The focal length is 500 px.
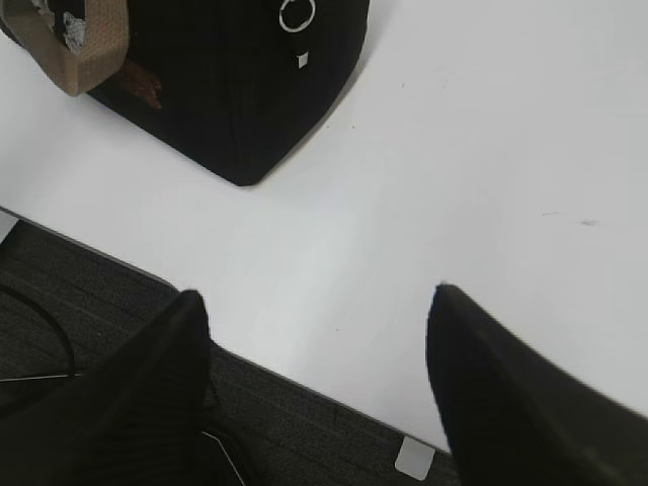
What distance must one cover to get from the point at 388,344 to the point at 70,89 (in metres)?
0.279

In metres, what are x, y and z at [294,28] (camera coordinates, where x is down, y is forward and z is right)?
(-0.120, 0.306, -0.020)

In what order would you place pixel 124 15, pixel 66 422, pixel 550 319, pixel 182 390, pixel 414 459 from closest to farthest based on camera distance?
pixel 66 422, pixel 182 390, pixel 124 15, pixel 550 319, pixel 414 459

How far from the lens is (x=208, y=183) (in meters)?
0.381

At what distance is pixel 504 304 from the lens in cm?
35.3

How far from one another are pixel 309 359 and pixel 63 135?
0.258 meters

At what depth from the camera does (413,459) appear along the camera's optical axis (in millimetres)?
990

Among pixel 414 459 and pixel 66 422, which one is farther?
pixel 414 459

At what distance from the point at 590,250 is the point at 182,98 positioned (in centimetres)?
31.2

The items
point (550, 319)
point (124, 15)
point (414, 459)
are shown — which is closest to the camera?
point (124, 15)

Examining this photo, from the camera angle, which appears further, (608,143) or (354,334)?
(608,143)

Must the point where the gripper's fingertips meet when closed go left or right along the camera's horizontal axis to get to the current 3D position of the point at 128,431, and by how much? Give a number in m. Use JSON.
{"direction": "left", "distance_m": 0.027}

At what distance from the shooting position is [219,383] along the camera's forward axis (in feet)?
3.409

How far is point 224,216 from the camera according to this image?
37.1 centimetres

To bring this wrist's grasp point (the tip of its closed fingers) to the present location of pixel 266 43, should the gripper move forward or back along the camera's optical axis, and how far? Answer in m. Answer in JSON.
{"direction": "forward", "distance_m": 0.184}

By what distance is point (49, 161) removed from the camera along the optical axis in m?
0.383

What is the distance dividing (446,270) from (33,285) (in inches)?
40.24

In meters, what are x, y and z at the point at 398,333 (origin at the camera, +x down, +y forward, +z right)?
(0.075, 0.342, 0.050)

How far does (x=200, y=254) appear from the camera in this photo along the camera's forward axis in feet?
1.180

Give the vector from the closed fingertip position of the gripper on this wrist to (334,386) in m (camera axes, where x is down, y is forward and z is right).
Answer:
(0.081, 0.207, 0.007)

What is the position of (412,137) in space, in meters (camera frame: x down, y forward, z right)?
(-0.071, 0.402, 0.070)

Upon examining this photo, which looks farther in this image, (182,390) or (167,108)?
(167,108)

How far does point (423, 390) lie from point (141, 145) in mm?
277

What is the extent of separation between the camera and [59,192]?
37.4 cm

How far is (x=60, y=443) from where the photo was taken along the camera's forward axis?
0.063 m

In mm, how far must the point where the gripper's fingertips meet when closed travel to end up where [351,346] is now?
225

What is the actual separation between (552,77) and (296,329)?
11.98 inches
